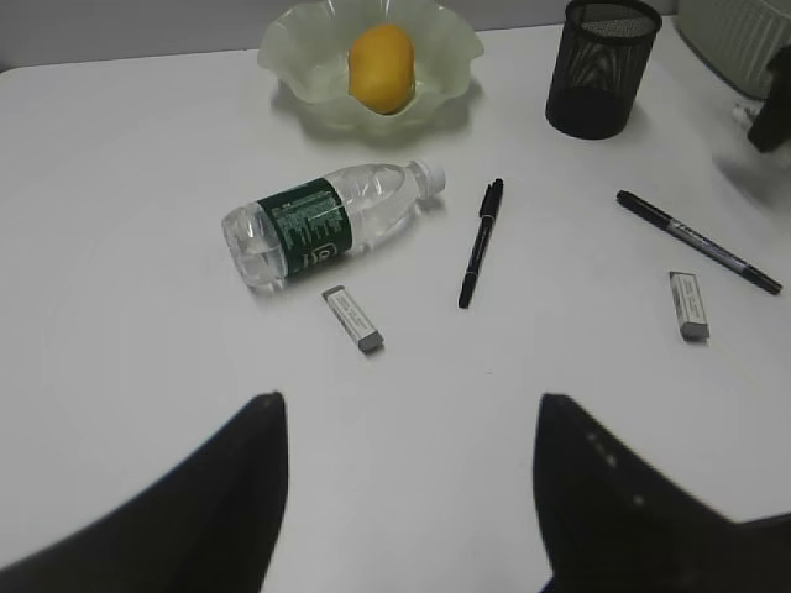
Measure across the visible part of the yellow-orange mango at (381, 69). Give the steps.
True size ≈ 6.0 cm
Endpoints: (349, 69), (413, 69)
Apparent size = 413 − 349 = 64 px
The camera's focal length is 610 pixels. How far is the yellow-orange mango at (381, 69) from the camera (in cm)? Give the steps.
Distance from the camera = focal length × true size / apparent size = 610 × 6.0 / 64 = 57.2 cm
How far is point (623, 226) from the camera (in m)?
0.498
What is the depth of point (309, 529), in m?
0.336
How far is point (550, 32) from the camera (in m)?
0.712
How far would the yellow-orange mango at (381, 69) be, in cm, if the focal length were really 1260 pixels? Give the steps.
Distance from the camera = focal length × true size / apparent size = 1260 × 6.0 / 64 = 118.1 cm
